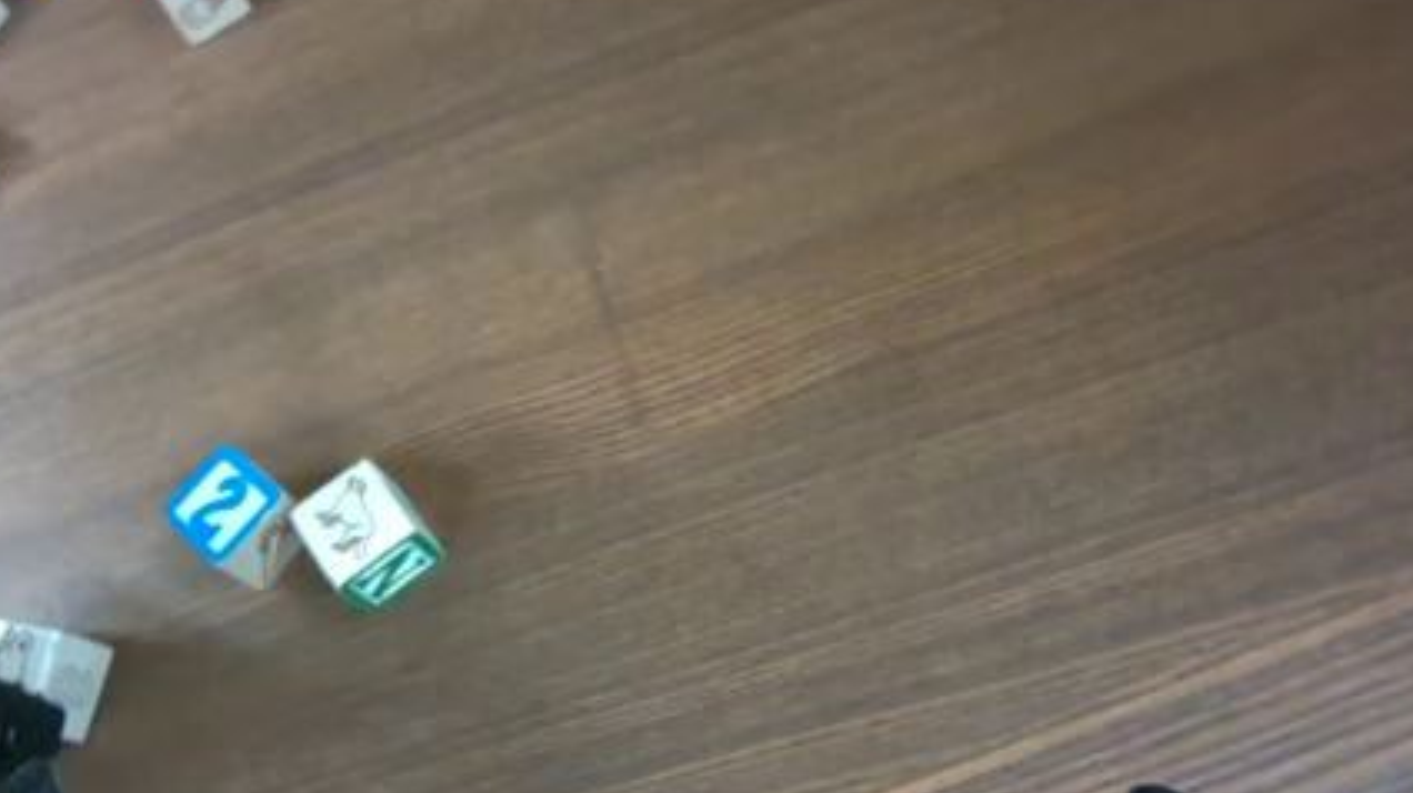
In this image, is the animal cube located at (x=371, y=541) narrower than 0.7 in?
Nope
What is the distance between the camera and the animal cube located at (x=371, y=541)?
31.4 cm
